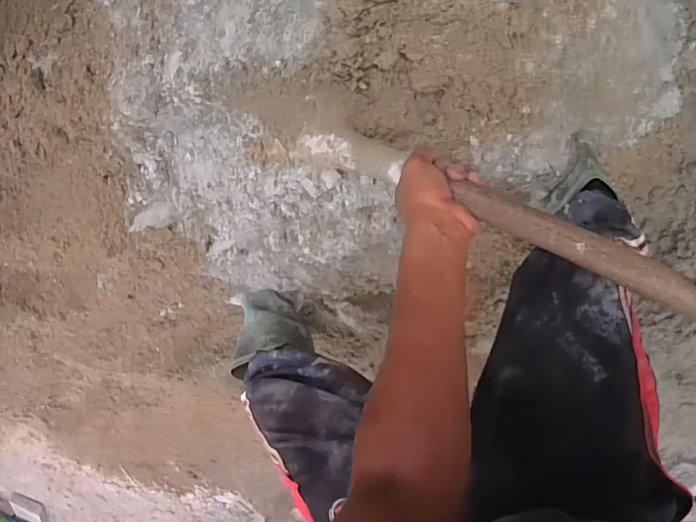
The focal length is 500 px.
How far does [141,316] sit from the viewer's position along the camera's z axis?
1.160 m

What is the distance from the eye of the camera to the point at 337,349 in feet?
3.722

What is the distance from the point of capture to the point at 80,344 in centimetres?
118.3

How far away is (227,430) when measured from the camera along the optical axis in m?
1.468

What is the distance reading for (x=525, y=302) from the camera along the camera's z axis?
2.015ft

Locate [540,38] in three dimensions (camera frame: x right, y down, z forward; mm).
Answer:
(247, -303, 590)

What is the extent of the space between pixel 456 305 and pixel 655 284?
0.170 m

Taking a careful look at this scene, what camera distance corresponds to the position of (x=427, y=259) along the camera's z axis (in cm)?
43.2

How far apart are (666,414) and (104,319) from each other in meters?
1.797

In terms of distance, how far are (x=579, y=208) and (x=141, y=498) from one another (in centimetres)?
201.5

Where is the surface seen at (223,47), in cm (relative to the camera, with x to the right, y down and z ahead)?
(-19.0, -30.5, 66.5)

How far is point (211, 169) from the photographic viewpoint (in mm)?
836

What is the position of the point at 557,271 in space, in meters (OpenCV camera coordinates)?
(0.266, 0.014, 0.602)

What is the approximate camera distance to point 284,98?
0.674 metres

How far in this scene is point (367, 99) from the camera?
0.623 m

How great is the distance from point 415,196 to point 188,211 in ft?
1.822

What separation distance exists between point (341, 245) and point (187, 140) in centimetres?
35.6

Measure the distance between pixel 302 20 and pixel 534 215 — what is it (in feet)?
1.413
